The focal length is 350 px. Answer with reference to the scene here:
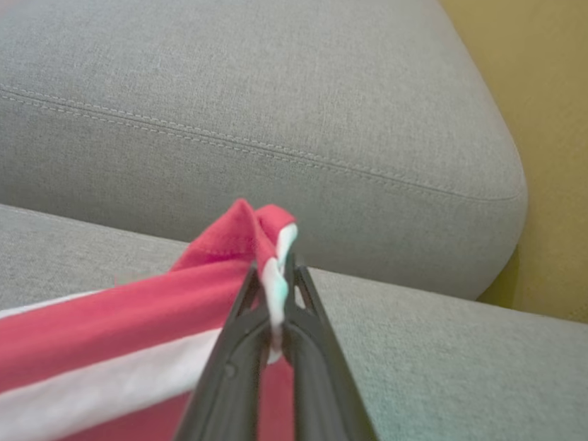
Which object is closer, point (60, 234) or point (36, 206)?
point (60, 234)

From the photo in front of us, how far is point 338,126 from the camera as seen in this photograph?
0.951 ft

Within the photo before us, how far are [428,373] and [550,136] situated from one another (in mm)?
358

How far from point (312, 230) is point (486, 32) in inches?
18.74

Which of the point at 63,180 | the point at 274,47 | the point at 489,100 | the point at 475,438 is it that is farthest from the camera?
the point at 489,100

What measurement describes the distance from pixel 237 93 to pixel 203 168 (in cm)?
6.6

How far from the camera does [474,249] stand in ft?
1.075

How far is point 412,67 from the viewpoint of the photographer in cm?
37.2

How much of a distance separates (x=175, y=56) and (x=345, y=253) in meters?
0.219

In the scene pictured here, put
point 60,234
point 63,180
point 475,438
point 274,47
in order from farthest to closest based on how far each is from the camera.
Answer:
point 274,47 → point 63,180 → point 60,234 → point 475,438

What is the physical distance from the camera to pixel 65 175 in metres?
0.272

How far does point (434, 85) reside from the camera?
0.361m

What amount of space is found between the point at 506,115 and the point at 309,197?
0.332m

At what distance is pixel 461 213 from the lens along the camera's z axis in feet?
1.017

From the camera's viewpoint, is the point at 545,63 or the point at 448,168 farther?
the point at 545,63

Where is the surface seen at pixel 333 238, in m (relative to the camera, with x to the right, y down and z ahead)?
(0.034, 0.016, 0.303)

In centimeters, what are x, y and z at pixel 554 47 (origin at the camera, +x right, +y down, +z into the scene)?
(29.8, -19.8, 41.5)

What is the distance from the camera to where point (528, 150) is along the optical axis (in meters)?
0.413

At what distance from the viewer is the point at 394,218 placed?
30.1 cm

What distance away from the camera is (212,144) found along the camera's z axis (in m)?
0.270

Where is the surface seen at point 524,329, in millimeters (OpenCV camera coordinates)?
(122, 58, 188)

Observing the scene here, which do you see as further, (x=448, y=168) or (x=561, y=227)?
(x=561, y=227)

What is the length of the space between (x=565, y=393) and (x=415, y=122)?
22.6 centimetres
